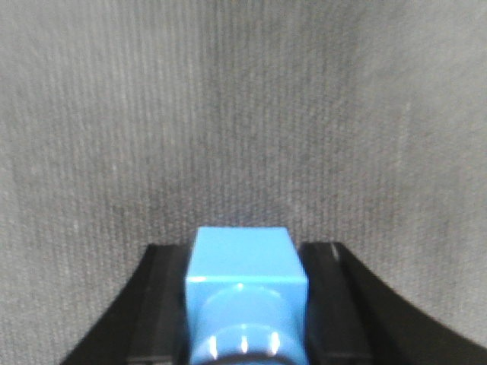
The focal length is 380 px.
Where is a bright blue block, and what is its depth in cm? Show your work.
Pixel: (243, 292)
Edge pixels: (185, 296), (307, 296)
Size in pixels = 307 - 185 = 122 px
Real size: about 2.8 cm
Distance = focal length * real size / size in pixels = 380 * 2.8 / 122 = 8.7 cm
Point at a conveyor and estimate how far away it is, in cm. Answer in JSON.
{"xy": [243, 114], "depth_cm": 13.9}
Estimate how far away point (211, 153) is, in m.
0.14
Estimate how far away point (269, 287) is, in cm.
8.8
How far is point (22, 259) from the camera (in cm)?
14.8
